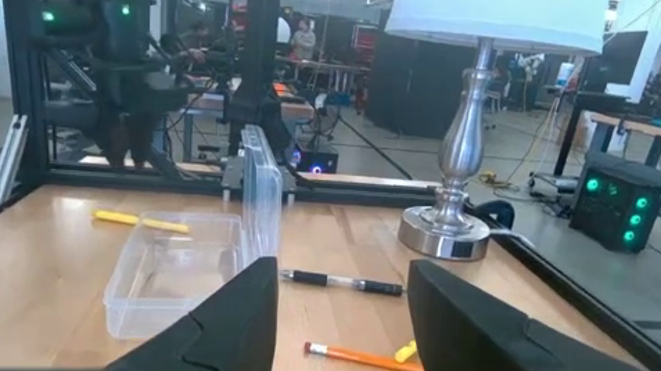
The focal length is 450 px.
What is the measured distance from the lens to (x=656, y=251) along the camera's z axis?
3228 millimetres

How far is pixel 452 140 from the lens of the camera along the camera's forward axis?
63.3 cm

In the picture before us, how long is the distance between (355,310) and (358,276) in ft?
0.25

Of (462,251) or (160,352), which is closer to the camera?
(160,352)

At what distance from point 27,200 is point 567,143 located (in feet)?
13.44

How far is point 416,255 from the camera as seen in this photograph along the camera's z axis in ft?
2.04

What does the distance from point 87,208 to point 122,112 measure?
7.64 inches

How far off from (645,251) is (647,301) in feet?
2.83

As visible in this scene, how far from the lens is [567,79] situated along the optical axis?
13.268ft

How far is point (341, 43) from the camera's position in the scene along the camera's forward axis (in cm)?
412.9

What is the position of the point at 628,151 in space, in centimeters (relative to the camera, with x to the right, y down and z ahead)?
(227.2, -25.3, 357.4)

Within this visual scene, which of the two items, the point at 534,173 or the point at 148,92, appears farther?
the point at 534,173

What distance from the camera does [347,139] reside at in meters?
4.04

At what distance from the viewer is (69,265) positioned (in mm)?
473

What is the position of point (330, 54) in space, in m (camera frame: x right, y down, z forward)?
(-0.007, -1.172, 4.137)

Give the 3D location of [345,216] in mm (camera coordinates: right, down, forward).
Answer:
(24, 51, 734)

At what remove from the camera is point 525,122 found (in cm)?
427.7

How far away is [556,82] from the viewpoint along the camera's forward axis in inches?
162.02

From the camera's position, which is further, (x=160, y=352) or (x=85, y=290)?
(x=85, y=290)

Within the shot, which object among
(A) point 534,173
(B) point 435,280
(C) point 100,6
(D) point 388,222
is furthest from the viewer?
(A) point 534,173

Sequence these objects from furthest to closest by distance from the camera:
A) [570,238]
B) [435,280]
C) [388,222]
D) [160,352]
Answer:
[570,238] → [388,222] → [435,280] → [160,352]

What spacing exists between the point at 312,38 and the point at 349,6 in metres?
0.42

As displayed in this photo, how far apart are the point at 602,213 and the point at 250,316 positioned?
143.84 inches
